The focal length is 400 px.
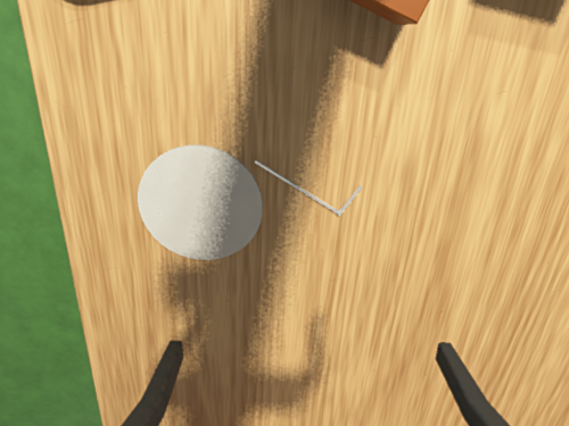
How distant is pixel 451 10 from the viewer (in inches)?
10.74

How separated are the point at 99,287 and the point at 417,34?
1.128ft

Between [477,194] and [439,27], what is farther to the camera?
[477,194]

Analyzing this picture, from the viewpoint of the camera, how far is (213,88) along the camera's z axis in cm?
29.5

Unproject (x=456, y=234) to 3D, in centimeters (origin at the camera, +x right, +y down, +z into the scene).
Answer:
(15.0, 1.9, 34.5)

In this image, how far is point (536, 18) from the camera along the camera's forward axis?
0.900 ft

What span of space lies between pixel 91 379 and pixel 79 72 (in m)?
1.388

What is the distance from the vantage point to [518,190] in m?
0.328

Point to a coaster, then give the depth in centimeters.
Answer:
(200, 202), 33.0 centimeters

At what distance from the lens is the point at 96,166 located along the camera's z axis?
1.056ft

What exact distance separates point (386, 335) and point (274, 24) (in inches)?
11.78

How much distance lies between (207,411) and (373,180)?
0.317 meters

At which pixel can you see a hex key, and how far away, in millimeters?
(307, 193), 327 millimeters

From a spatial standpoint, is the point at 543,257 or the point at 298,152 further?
the point at 543,257

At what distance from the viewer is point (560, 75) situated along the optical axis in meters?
0.290

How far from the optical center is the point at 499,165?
12.55 inches

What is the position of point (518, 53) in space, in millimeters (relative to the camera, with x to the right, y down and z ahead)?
(167, -114, 284)

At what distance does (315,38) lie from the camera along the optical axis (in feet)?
0.921

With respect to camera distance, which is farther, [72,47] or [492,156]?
[492,156]
